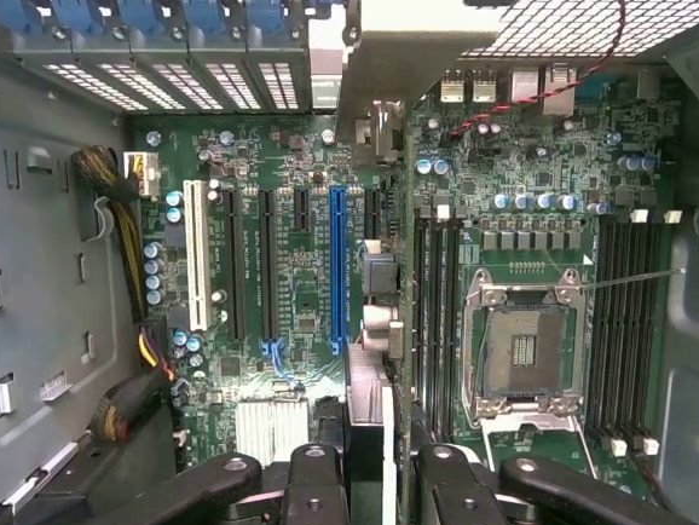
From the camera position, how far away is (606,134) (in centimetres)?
28.8

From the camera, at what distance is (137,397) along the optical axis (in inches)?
8.87

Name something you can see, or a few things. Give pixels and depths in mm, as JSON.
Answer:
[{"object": "empty CPU socket", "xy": [527, 344], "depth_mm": 297}, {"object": "motherboard", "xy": [523, 173], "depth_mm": 287}, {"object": "gpu", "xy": [368, 380], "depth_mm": 139}]

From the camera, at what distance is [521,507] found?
9.9cm

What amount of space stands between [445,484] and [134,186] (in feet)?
0.648

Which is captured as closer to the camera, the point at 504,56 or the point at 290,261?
the point at 504,56

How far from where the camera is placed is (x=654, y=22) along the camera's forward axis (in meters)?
0.201

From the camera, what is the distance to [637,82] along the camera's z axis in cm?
26.3

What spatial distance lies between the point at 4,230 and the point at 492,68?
23.7 centimetres

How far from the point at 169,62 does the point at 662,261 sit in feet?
0.977

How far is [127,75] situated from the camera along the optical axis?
0.192m

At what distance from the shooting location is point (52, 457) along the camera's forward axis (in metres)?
0.193

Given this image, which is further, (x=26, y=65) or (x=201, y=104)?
(x=201, y=104)

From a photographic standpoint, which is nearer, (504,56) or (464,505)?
(464,505)

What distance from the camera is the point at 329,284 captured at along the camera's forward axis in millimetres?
287

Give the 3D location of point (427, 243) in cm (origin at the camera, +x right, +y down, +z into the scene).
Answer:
(4.6, -1.1, 28.6)

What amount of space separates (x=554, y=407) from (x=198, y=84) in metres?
0.274

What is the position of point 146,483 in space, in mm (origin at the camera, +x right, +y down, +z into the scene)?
(-103, 112, 234)
